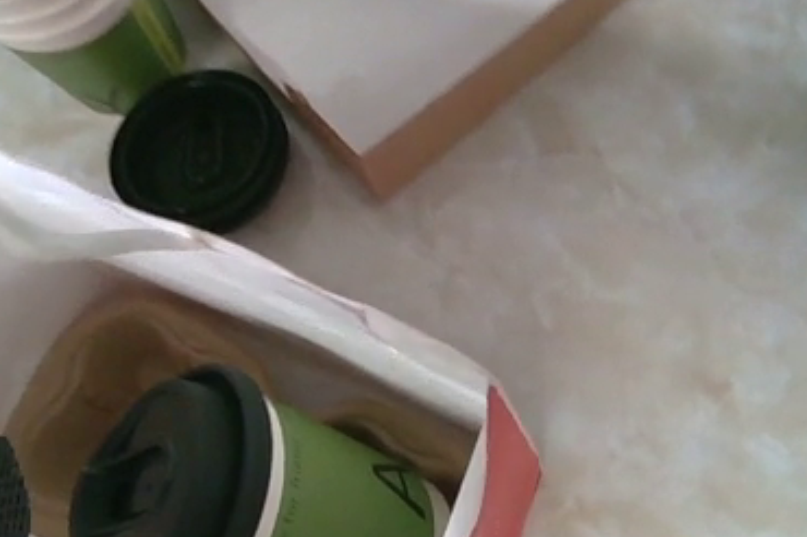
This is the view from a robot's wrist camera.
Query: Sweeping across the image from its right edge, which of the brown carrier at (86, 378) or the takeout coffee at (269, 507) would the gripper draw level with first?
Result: the takeout coffee
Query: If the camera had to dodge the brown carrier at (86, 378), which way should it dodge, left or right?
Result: right
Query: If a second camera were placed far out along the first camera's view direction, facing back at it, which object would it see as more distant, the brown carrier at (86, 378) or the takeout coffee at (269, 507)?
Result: the takeout coffee
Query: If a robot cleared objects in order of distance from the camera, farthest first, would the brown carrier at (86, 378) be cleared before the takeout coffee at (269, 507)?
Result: yes
